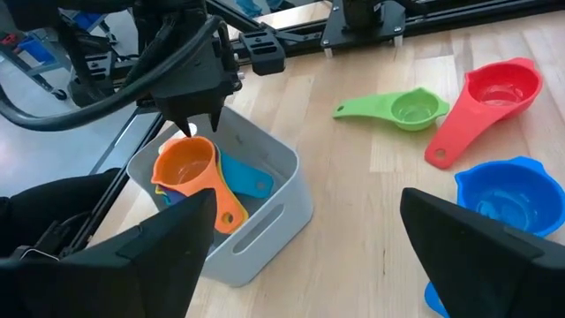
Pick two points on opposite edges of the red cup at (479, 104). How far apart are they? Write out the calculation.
Actual size: about 12.6 cm
Opposite edges: (429, 143), (533, 62)
Size in the image = sqrt((533 - 429)^2 + (143 - 62)^2) = 132 px
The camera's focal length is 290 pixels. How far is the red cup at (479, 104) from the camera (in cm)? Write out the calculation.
Distance = focal length * actual size / size in the image = 290 * 12.6 / 132 = 27.7 cm
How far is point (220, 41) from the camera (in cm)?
20.5
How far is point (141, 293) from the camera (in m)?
0.065
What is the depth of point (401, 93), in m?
0.337
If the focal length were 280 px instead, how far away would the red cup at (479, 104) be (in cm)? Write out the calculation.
Distance = focal length * actual size / size in the image = 280 * 12.6 / 132 = 26.7 cm
